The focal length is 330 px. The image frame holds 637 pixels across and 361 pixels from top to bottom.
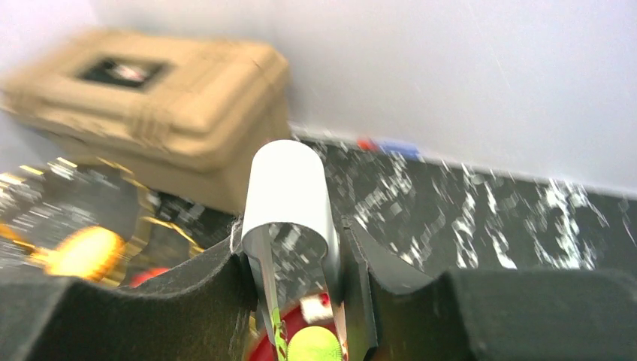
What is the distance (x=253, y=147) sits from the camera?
1.702ft

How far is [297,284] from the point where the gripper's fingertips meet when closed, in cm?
34.7

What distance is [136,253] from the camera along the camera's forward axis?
264mm

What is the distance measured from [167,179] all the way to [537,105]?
0.595m

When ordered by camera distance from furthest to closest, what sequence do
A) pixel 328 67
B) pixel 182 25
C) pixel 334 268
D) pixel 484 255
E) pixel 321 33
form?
pixel 182 25 → pixel 328 67 → pixel 321 33 → pixel 484 255 → pixel 334 268

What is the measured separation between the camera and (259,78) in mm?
483

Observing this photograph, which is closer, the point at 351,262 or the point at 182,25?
the point at 351,262

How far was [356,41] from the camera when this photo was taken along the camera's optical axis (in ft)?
1.733

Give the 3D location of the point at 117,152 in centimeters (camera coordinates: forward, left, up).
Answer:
(53.0, 33.1, 5.2)

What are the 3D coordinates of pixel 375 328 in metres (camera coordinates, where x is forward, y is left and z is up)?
(0.059, -0.010, -0.026)

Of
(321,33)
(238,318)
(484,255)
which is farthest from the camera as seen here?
(321,33)

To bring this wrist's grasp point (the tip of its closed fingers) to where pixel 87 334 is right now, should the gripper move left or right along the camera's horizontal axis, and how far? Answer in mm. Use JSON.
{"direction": "left", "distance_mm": 18}

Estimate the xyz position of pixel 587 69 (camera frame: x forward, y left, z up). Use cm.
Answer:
(42.8, -35.6, 15.2)

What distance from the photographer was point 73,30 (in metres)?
0.635

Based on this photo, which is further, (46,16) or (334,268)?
(46,16)

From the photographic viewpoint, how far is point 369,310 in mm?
65

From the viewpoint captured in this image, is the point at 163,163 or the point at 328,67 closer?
the point at 163,163

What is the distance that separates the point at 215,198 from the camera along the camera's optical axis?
53.0cm

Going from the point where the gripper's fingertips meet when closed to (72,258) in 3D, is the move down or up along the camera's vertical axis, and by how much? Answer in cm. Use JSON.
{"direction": "down", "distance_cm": 3.8}

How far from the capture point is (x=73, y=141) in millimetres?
569

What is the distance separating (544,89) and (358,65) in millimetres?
281

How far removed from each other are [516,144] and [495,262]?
0.205 meters

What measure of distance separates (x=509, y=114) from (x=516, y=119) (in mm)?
13

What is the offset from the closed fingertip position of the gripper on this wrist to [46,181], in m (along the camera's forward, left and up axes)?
(0.134, 0.232, 0.020)

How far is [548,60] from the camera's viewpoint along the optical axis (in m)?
0.438

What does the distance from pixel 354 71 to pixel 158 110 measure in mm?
322

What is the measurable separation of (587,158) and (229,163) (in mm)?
549
